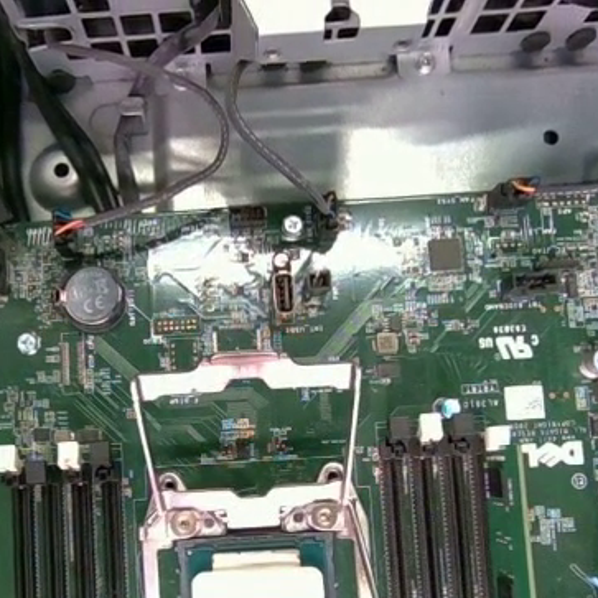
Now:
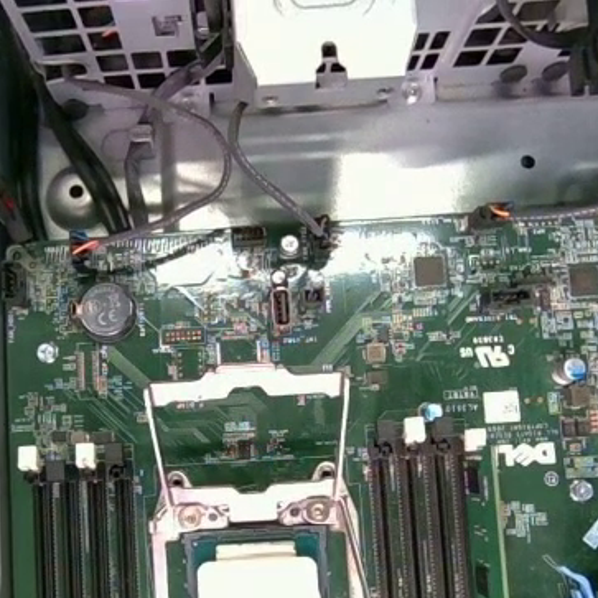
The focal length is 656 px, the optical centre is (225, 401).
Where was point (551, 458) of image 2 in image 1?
[578, 459]
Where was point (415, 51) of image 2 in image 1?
[431, 15]
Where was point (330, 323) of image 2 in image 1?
[337, 311]
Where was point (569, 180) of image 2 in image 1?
[595, 156]
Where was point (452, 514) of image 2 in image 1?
[471, 520]
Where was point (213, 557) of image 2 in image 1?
[209, 567]
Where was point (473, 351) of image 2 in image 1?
[493, 342]
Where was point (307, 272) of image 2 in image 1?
[311, 255]
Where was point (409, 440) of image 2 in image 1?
[424, 439]
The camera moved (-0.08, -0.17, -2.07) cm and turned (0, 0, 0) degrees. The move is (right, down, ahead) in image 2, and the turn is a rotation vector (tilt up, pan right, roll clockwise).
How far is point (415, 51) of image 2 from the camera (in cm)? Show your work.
Same point in image 1: (431, 15)
Lens distortion: small
With the camera's turn undone = (431, 15) rotated by (0, 0, 0) degrees = (431, 15)
Shift in y = 15 − 51 = -36 px
Pixels from centre = 15 − 401 = -386 px
Depth = (focal length × move down − pixels from centre × move ahead) / shift = (656 × (-0.17) − (-386) × (-2.07)) / (-36) = (-111.52 − 799.02) / (-36) = -910.54 / (-36) = 25.3 cm
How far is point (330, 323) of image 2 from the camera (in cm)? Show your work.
Same point in image 1: (337, 311)
Lens distortion: small
With the camera's turn undone = (337, 311) rotated by (0, 0, 0) degrees = (337, 311)
Shift in y = 311 − 323 = -12 px
Pixels from centre = 311 − 401 = -90 px
Depth = (focal length × move down − pixels from centre × move ahead) / shift = (656 × (-0.17) − (-90) × (-2.07)) / (-12) = (-111.52 − 186.3) / (-12) = -297.82 / (-12) = 24.8 cm
